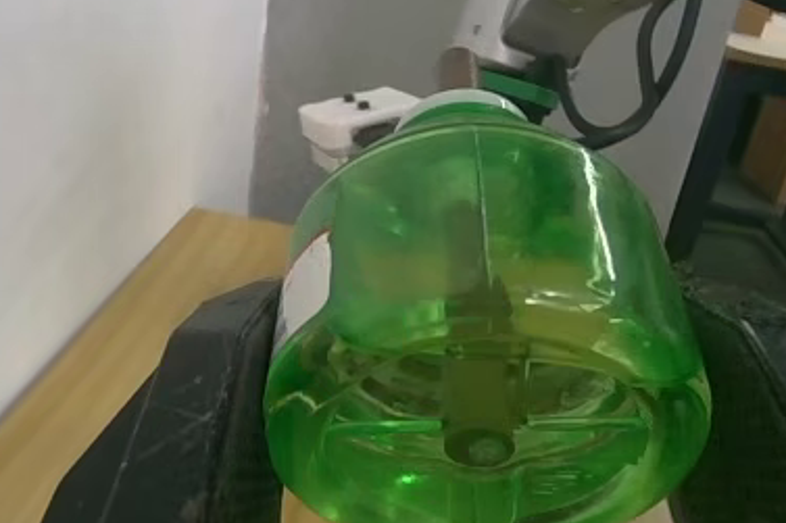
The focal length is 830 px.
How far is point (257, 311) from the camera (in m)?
0.083
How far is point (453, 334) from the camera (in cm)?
6.8
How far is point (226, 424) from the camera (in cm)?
6.8
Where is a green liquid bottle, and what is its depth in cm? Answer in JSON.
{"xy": [488, 388], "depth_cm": 7.2}
